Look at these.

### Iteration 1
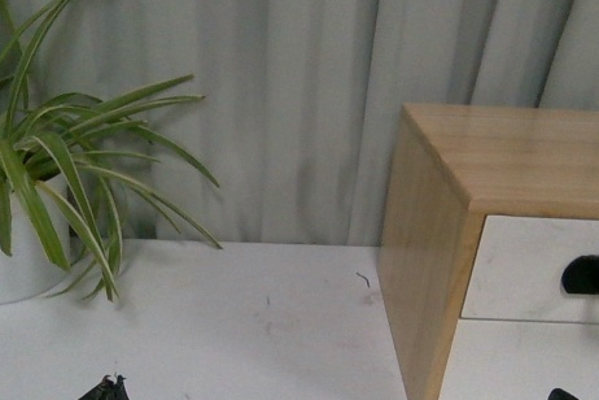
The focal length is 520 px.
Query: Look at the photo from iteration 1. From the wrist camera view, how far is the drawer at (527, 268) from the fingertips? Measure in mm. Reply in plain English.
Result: Measured from the fingertips, the drawer at (527, 268) is 288 mm away.

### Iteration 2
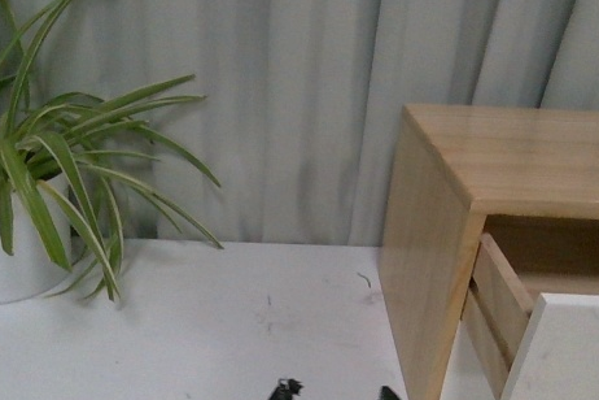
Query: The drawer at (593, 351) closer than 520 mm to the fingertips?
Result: Yes
